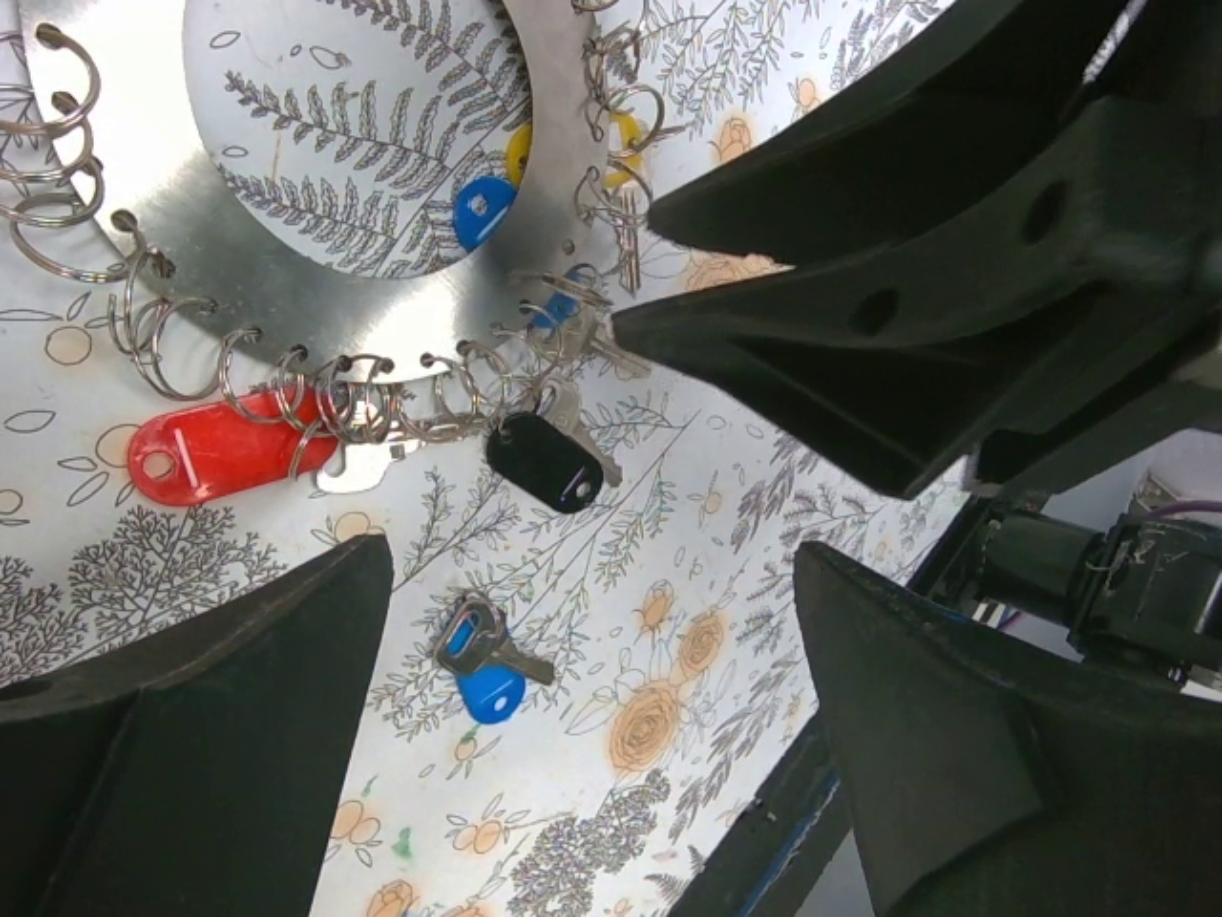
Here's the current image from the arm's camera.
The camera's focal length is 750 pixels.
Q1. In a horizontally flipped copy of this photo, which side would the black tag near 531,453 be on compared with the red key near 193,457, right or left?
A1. left

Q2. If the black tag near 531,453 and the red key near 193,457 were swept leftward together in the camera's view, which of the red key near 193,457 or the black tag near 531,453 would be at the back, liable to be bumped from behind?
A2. the black tag

